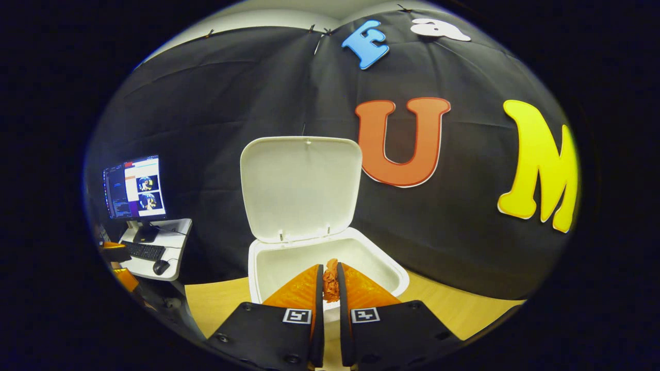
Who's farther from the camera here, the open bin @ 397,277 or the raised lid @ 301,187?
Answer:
The raised lid.
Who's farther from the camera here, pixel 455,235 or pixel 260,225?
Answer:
Pixel 455,235.
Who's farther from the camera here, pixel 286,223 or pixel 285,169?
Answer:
Pixel 286,223.
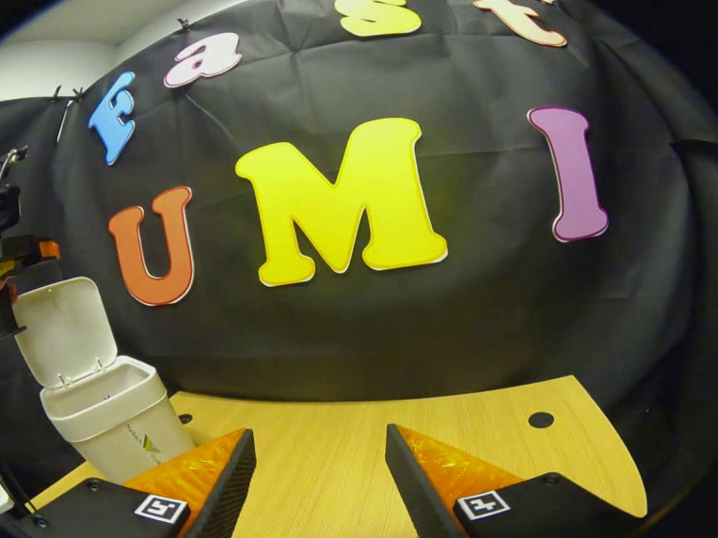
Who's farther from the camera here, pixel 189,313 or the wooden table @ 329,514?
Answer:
Pixel 189,313.
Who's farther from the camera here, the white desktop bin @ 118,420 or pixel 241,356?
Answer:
Pixel 241,356.
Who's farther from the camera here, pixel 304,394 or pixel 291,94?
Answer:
Pixel 304,394.
